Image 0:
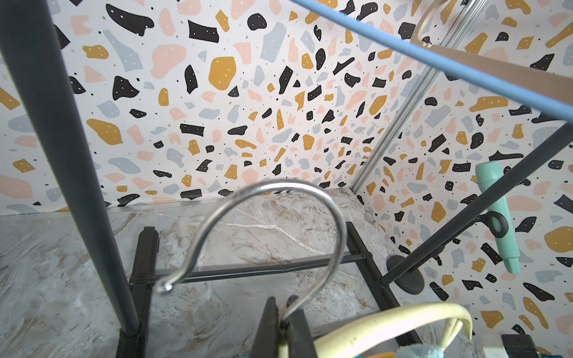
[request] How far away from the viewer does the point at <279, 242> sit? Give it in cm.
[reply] 58.6 cm
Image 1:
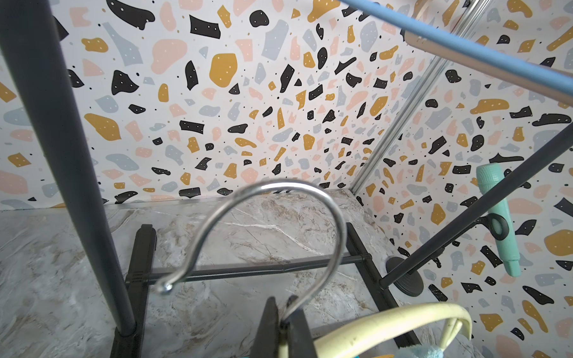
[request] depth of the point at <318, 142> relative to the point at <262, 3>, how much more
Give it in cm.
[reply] 29.8 cm
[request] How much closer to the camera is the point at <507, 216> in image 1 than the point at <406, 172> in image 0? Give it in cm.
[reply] 32.0 cm
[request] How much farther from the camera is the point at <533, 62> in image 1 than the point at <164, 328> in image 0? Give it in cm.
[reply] 18.3 cm
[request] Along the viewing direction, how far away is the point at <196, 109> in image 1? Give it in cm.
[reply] 46.0 cm
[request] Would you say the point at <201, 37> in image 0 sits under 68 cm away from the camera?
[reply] yep
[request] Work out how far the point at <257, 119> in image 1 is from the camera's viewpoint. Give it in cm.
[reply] 54.4 cm
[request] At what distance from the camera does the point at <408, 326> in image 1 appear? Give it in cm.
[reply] 12.4 cm
